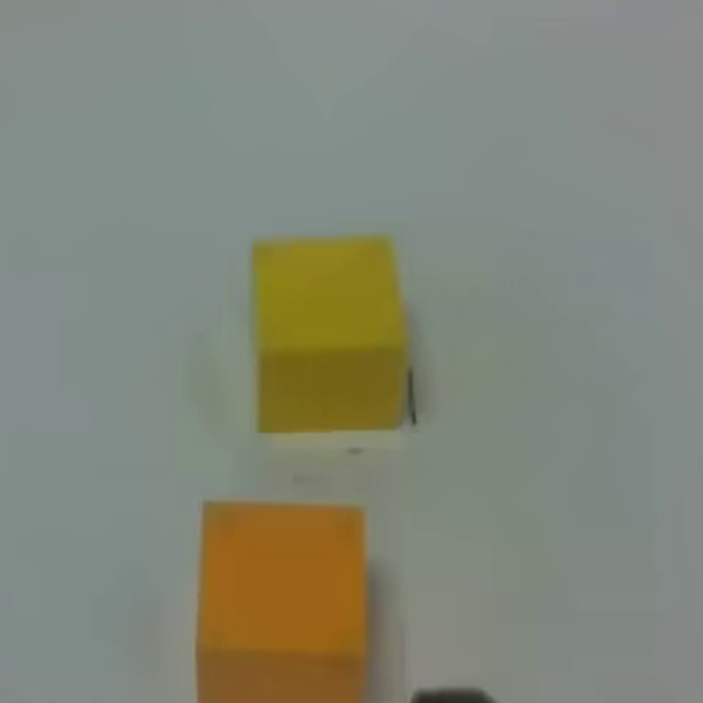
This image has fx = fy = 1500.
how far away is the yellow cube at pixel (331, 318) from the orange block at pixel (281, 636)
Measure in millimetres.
97 millimetres
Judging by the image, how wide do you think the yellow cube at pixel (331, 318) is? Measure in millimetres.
40 millimetres
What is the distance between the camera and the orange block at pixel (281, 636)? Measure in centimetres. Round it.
36 centimetres
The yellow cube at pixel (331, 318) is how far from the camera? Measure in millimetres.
411 millimetres
